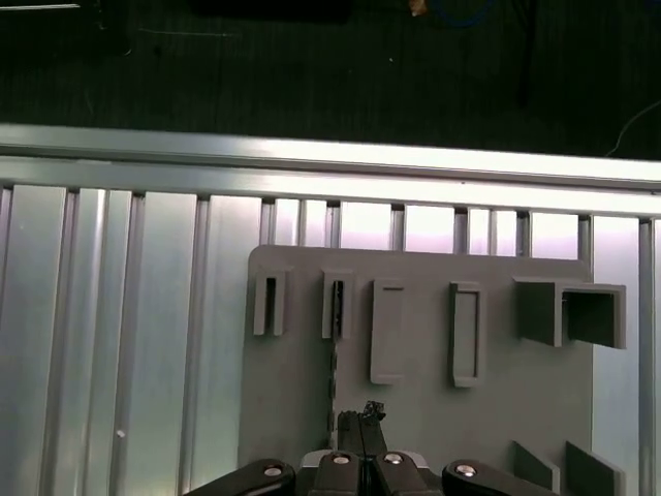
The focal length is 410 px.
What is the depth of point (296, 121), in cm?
106.9
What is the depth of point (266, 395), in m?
0.24
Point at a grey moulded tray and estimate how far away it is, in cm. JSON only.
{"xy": [471, 346], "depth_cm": 23.2}
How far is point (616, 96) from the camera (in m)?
1.11
